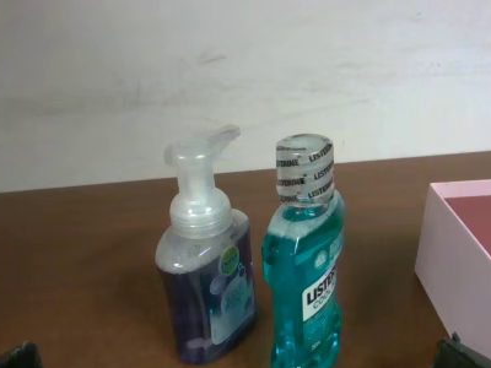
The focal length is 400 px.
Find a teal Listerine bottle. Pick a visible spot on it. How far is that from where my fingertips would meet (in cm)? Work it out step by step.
Where the fingertips would meet: pixel (236, 362), depth ≈ 9.5 cm
Teal Listerine bottle: pixel (303, 241), depth ≈ 21.2 cm
Ahead = object depth - fingertip depth = 21.2 - 9.5 = 11.7 cm
Right of the fingertips ≈ 3.4 cm
Down from the fingertips ≈ -2.3 cm
Total distance = √(ahead² + right² + down²) = √(11.7² + 3.4² + (-2.3)²) = 12.4 cm
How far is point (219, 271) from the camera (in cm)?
27.3
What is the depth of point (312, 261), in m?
0.218
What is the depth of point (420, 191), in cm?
51.4
